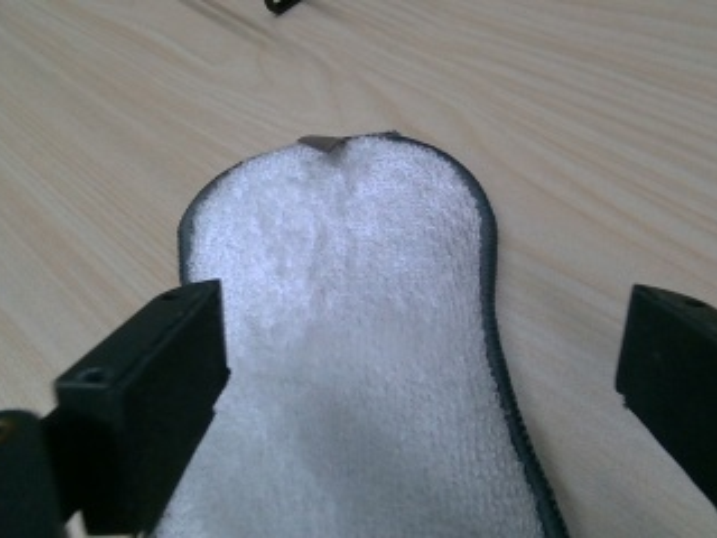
The front-to-back separation from point (x=399, y=198) back to point (x=48, y=200) is one inch.
The front-to-back separation from point (x=149, y=422) back to point (x=426, y=478) is two inches.
The estimated depth of point (x=648, y=88) from the camera is seven inches.
